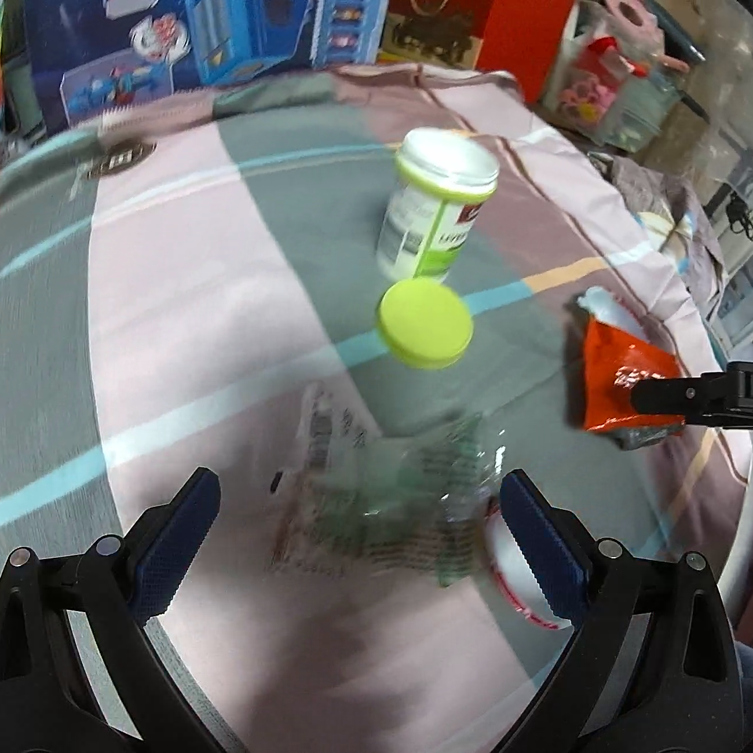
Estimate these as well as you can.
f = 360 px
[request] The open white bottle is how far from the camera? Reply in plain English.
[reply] The open white bottle has a depth from the camera of 15.8 cm.
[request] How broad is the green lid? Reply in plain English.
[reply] The green lid is roughly 5.4 cm across.
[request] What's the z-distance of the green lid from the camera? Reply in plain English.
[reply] The picture puts the green lid at a depth of 19.0 cm.
